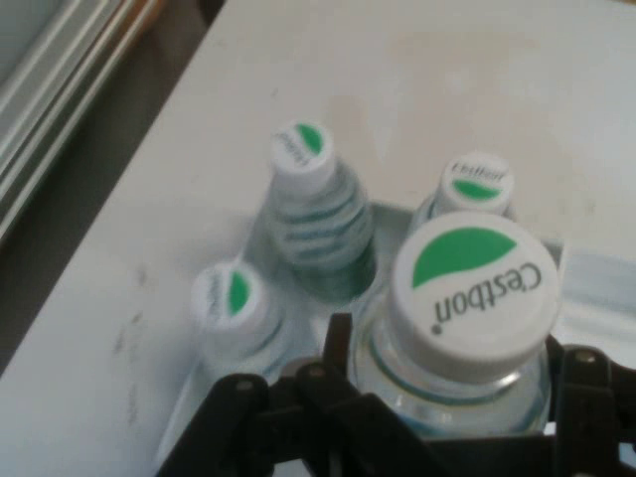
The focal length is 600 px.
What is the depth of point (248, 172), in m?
0.494
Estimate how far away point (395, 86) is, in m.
0.511
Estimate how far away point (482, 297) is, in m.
0.119
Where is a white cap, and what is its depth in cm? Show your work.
Position in the image: (475, 280)
Opposite edges: (391, 297), (558, 297)
Size in the image = 558 - 391 = 167 px
Real size ≈ 3.2 cm
Depth = focal length × real size / size in the image = 600 × 3.2 / 167 = 11.5 cm
